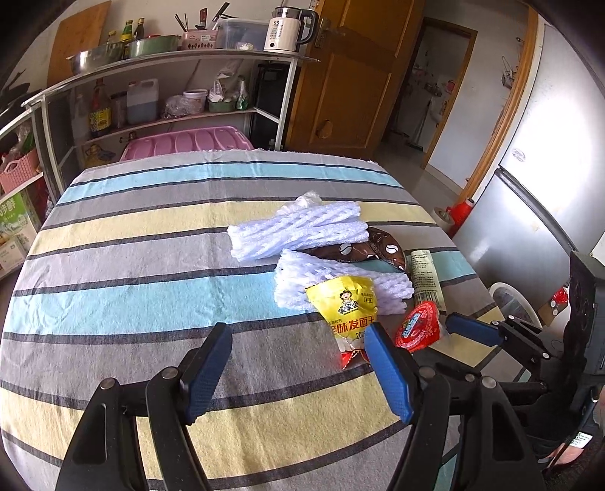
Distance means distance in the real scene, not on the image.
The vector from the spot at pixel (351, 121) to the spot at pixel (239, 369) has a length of one hundred fifty centimetres.
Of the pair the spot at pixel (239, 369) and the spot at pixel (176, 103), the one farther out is the spot at pixel (176, 103).
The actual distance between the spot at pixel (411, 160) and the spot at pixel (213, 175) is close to two hundred eighty centimetres.
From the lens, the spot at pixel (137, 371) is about eleven centimetres away.
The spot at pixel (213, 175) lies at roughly twenty-eight centimetres from the camera.
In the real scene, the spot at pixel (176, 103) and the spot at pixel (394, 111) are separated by two hundred sixty-eight centimetres, point to point.
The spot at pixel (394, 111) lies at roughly two hundred thirty-five centimetres from the camera.
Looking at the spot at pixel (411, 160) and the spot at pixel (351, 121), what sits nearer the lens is the spot at pixel (351, 121).
